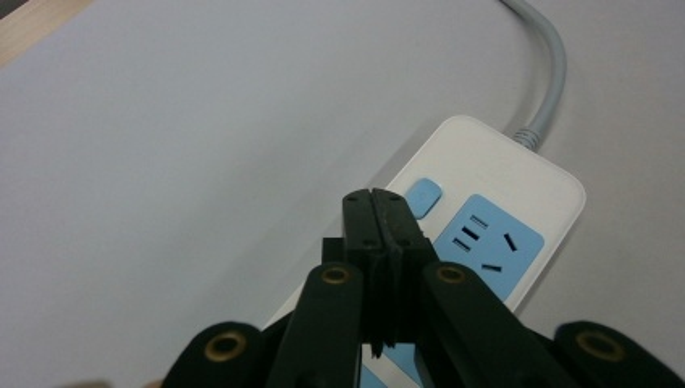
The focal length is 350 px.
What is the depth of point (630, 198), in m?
0.177
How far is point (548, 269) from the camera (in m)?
0.168
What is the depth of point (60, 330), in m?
0.178
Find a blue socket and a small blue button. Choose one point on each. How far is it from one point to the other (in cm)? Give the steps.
Blue socket: pixel (488, 246), depth ≈ 14.7 cm
Small blue button: pixel (424, 196), depth ≈ 15.6 cm
Gap across the image ≈ 3.3 cm
Depth gap = 15.6 - 14.7 = 0.9 cm
Straight-line distance = √(gap across the image² + depth gap²) = √(3.3² + 0.9²) = 3.4 cm
